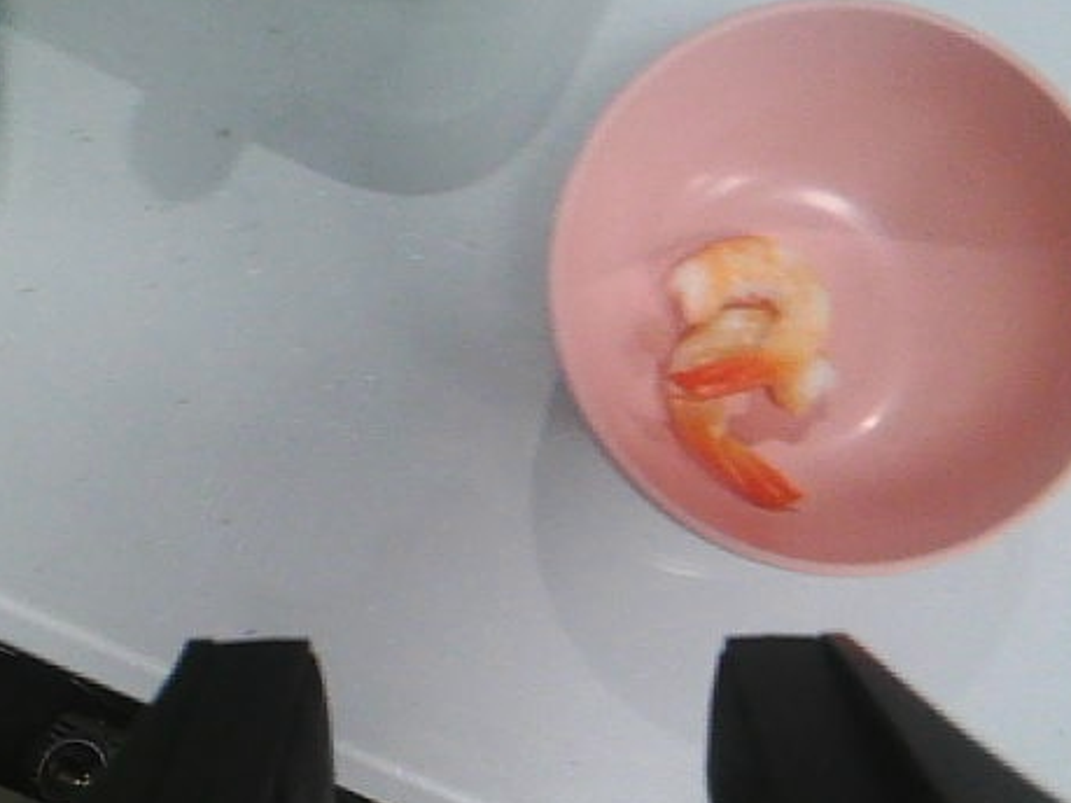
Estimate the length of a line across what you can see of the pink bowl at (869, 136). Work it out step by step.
True size ≈ 13.3 cm
Edge pixels: (843, 1), (843, 570)
Apparent size = 570 - 1 = 569 px
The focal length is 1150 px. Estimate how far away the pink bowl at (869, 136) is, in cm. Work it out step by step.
Distance = focal length · true size / apparent size = 1150 · 13.3 / 569 = 26.9 cm
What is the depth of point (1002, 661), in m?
0.308
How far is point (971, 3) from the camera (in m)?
0.339
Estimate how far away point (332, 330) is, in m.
0.314
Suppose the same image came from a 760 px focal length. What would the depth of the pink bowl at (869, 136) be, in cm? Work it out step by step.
Distance = focal length · true size / apparent size = 760 · 13.3 / 569 = 17.8 cm
